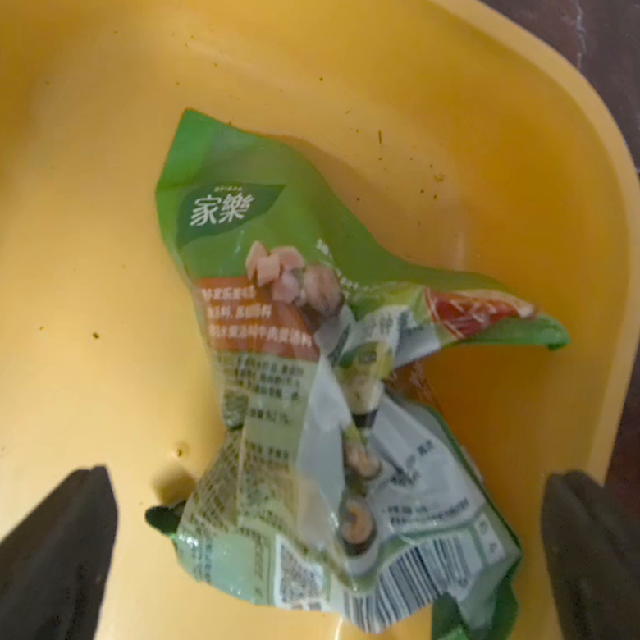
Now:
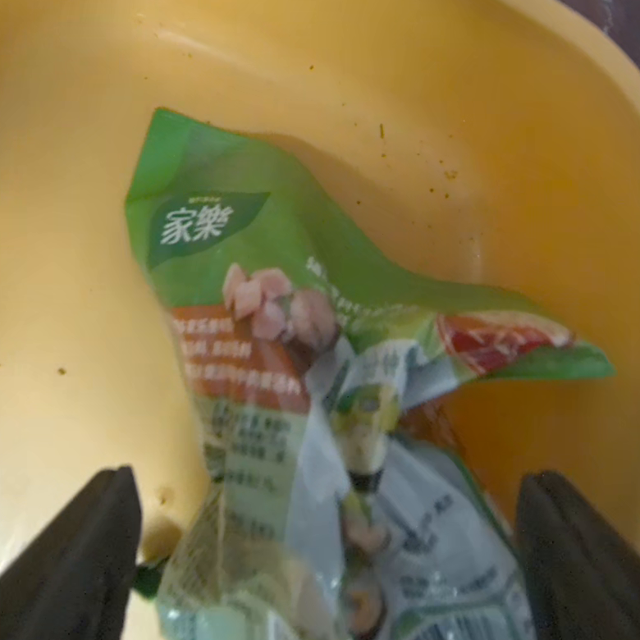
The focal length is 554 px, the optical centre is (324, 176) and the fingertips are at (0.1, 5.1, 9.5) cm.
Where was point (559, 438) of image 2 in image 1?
[523, 403]
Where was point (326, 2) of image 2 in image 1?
[339, 26]
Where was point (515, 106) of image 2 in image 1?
[496, 120]
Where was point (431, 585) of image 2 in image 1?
[413, 512]
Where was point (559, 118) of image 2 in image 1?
[531, 132]
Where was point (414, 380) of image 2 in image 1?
[405, 341]
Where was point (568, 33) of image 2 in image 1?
[541, 63]
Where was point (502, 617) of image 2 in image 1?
[471, 539]
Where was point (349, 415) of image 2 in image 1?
[350, 368]
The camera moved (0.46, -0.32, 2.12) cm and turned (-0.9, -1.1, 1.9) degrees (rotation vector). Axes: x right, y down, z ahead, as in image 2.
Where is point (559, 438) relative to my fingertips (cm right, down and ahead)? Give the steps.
Same point in image 1: (523, 403)
Lens distortion: small
With the camera's turn undone = (523, 403) rotated by (0.9, 1.1, -1.9) degrees = (541, 388)
Shift in y = 388 − 438 = -50 px
Pixels from centre = 388 − 176 = 212 px
Depth = (focal length × move down − pixels from centre × move ahead) / shift = (554 × (-0.32) − 212 × 2.12) / (-50) = (-177.28 − 449.44) / (-50) = -626.72 / (-50) = 12.5 cm
Right of the camera ≈ 5.3 cm
Down from the camera ≈ 5.5 cm
From the fingertips = (right, down, depth) − fingertips = (5.3, 5.5, 12.5) − (0.1, 5.1, 9.5) = (5.2, 0.4, 3.0) cm
Between the fingers? no
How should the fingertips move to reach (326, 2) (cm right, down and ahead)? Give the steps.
Same point in image 1: (339, 26)
Lens distortion: small
With the camera's turn undone = (339, 26) rotated by (0.9, 1.1, -1.9) degrees = (345, 16)
Shift in x = 345 − 326 = 19 px
Pixels from centre = 345 − 324 = 21 px
Depth = (focal length × move right − pixels from centre × move ahead) / shift = (554 × 0.46 − 21 × 2.12) / 19 = (254.84 − 44.52) / 19 = 210.32 / 19 = 11.1 cm
Right of the camera ≈ 0.0 cm
Down from the camera ≈ -3.2 cm
From the fingertips = (right, down, depth) − fingertips = (0.0, -3.2, 11.1) − (0.1, 5.1, 9.5) = (-0.1, -8.3, 1.6) cm
Between the fingers? no
